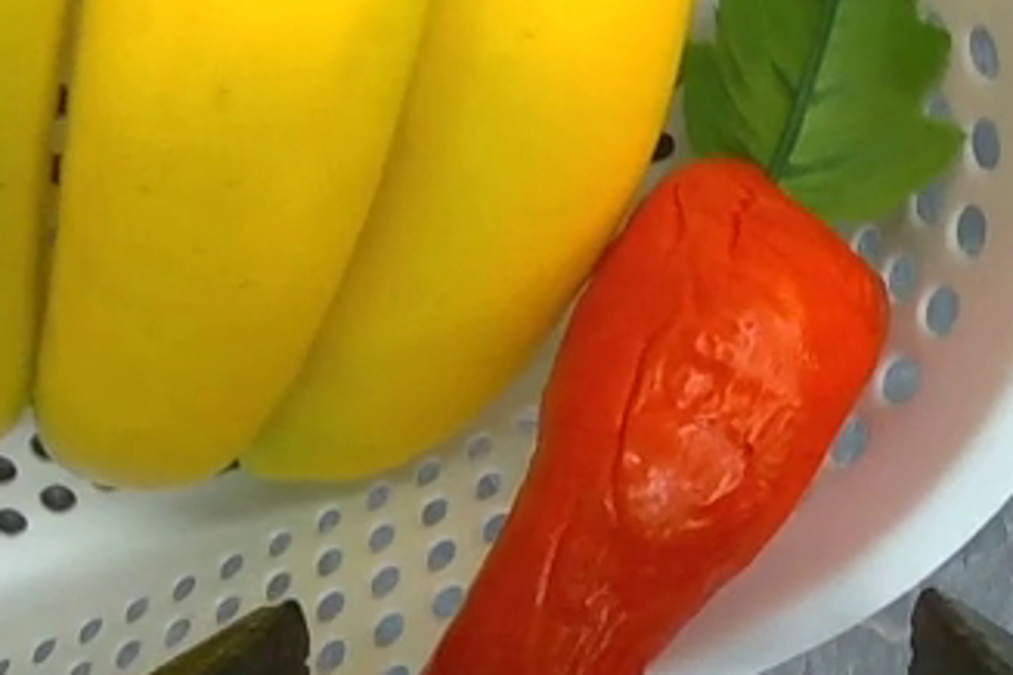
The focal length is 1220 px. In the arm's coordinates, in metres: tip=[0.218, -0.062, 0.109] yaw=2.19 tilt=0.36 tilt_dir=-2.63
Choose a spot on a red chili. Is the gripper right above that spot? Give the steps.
Red chili: at (717, 357)
Where the gripper would land: (607, 613)
Offset right in the image ~ 0.014 m
Offset up in the image ~ 0.027 m
Image right, in the arm's axes = (cos(yaw), sin(yaw)) = (cos(2.19), sin(2.19)) = (-0.580, 0.814)
Image up, in the arm's axes = (-sin(yaw), cos(yaw)) = (-0.814, -0.580)
Move = offset right * image right + offset up * image up = 0.014 * (-0.580, 0.814) + 0.027 * (-0.814, -0.580) = (-0.030, -0.004) m
Goal = tip + move = (0.218, -0.062) + (-0.030, -0.004) = (0.188, -0.066) m
Length of the move = sqrt((-0.030)**2 + (-0.004)**2) = 0.030 m
Lined up (within 0.02 m)? 0.030 >= 0.02, so no
